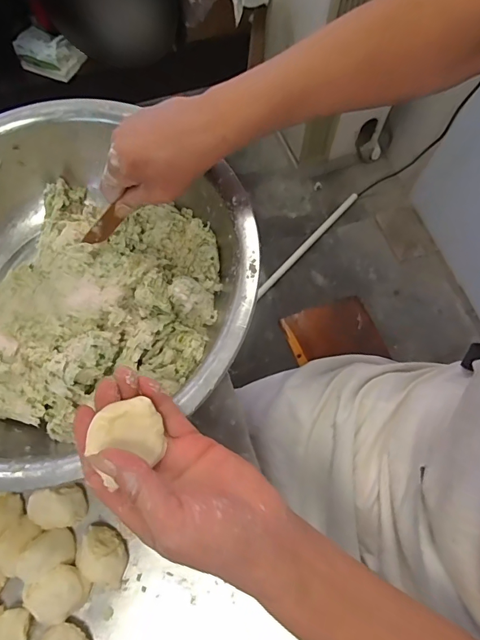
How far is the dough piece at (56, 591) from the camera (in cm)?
37.1
